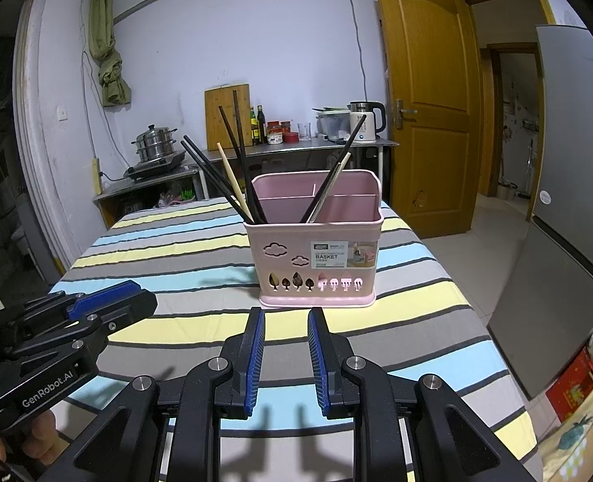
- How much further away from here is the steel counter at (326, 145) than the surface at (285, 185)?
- Behind the surface at (285, 185), at a greater camera distance, sits the steel counter at (326, 145), by 95.6 cm.
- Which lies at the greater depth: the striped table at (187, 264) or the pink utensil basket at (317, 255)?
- Of the striped table at (187, 264) and the pink utensil basket at (317, 255), the more distant from the viewpoint is the striped table.
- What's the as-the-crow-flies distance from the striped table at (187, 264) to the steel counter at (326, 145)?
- The distance of the striped table at (187, 264) from the steel counter at (326, 145) is about 109.6 cm.
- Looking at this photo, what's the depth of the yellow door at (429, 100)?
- The yellow door at (429, 100) sits 124.4 cm from the camera.
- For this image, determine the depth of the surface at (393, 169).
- From the viewpoint of this photo, the surface at (393, 169) is 145.5 cm away.
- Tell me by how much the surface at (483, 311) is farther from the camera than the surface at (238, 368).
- Behind the surface at (238, 368), at a greater camera distance, sits the surface at (483, 311), by 98.7 cm.
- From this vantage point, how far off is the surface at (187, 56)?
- The estimated depth of the surface at (187, 56) from the camera is 126.2 cm.
